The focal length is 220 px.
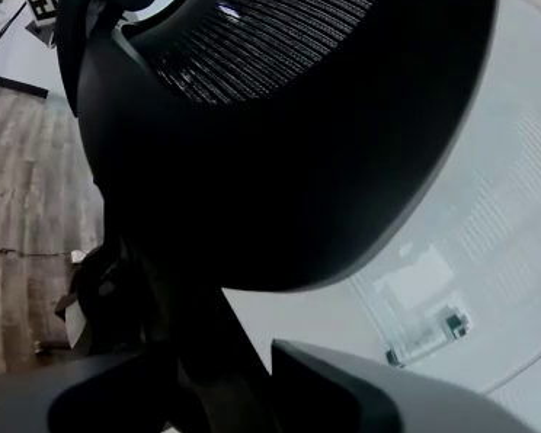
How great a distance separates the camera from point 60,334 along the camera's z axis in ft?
1.969

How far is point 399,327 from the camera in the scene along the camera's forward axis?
2.056 feet

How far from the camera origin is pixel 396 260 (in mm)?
694

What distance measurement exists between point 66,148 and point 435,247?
2286 millimetres

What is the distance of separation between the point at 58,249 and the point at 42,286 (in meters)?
0.239

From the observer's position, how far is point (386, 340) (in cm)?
61.9

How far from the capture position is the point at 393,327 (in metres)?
0.637

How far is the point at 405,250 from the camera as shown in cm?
68.5

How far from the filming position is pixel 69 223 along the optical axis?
95.7 centimetres

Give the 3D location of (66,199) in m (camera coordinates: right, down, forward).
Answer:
(-1.256, -0.133, 1.022)

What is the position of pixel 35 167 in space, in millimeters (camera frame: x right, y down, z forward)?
(-1493, -362, 940)

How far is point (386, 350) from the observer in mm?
594

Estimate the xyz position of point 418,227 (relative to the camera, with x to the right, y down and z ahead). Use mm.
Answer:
(490, 28, 676)

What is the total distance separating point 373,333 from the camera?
0.628 m

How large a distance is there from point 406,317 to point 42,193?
6.141 ft
